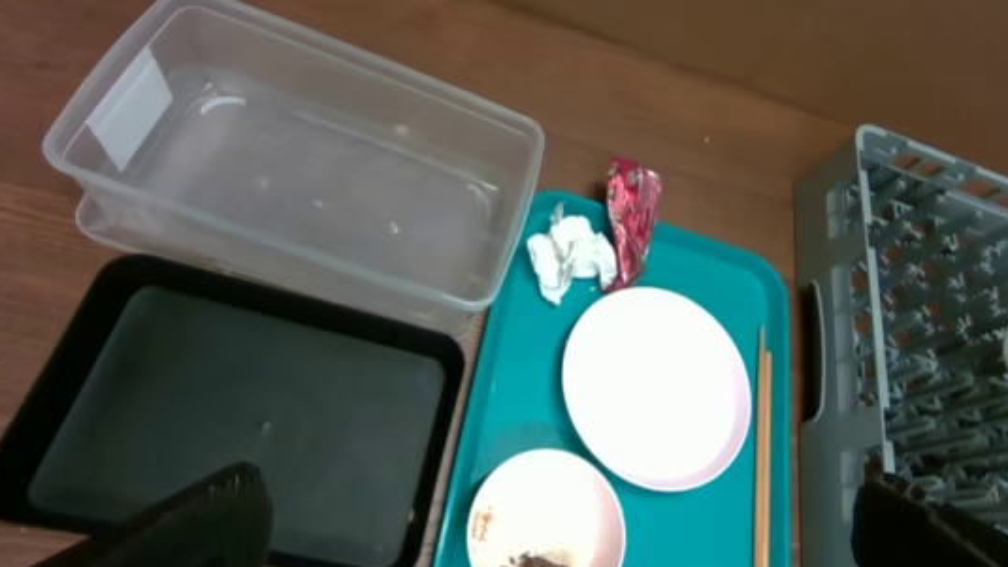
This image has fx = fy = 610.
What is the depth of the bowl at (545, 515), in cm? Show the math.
Actual size ≈ 12.0 cm
Edge pixels: (466, 533), (624, 533)
Size in pixels = 624 - 466 = 158 px
Depth = focal length × actual size / size in pixels = 610 × 12.0 / 158 = 46.3 cm
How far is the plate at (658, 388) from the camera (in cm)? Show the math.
Actual size ≈ 18.9 cm
Edge pixels: (583, 315), (731, 463)
Size in pixels = √((731 - 583)² + (463 - 315)²) = 209 px
Depth = focal length × actual size / size in pixels = 610 × 18.9 / 209 = 55.2 cm
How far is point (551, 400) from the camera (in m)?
0.536
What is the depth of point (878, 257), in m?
0.703
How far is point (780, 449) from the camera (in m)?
0.582
